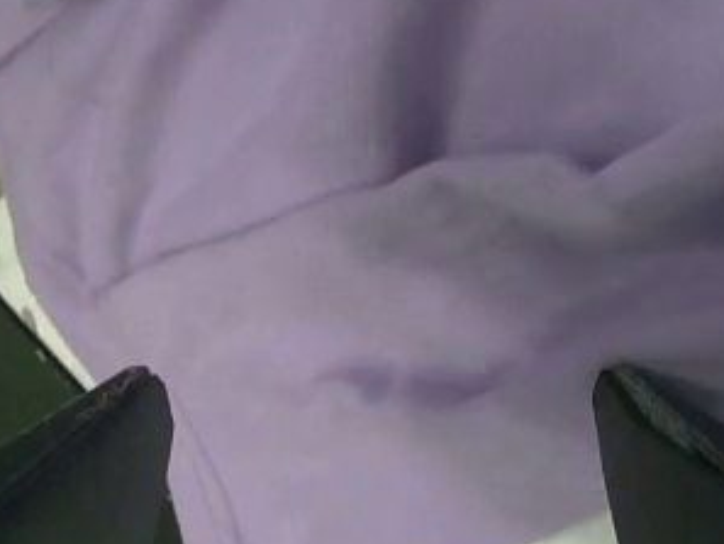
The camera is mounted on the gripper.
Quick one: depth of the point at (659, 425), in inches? 4.6
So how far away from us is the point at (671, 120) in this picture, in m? 0.139
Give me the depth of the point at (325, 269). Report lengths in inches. 7.7
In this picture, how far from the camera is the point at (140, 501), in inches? 5.3
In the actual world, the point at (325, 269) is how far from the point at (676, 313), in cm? 7.4
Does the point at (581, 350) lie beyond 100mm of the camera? yes
